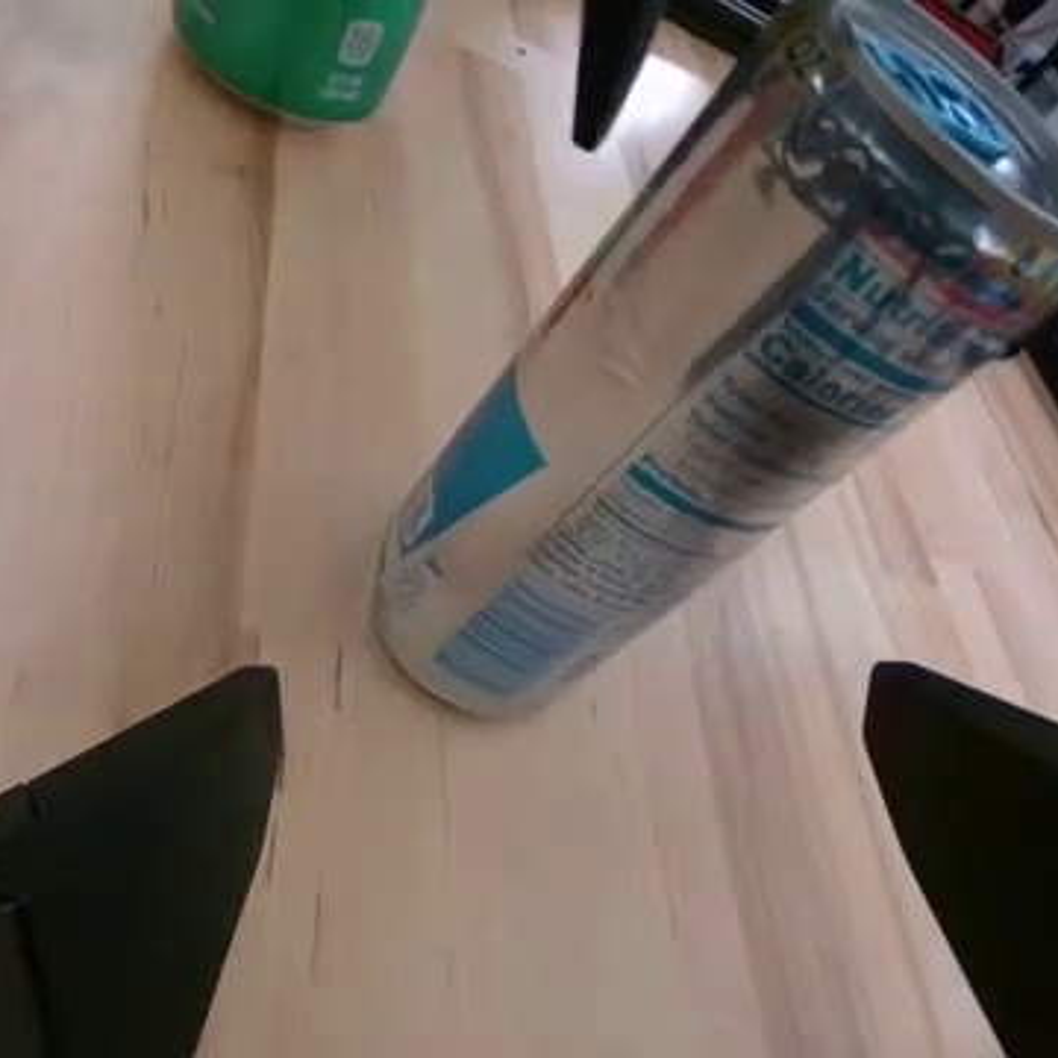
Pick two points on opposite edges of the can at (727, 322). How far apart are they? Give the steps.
Actual size ~ 14.0 cm
Opposite edges: (373, 620), (1008, 87)
Size in the image = sqrt((1008 - 373)**2 + (620 - 87)**2) = 829 px
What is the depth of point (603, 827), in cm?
19.8
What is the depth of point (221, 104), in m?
0.270
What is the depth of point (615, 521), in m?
0.149
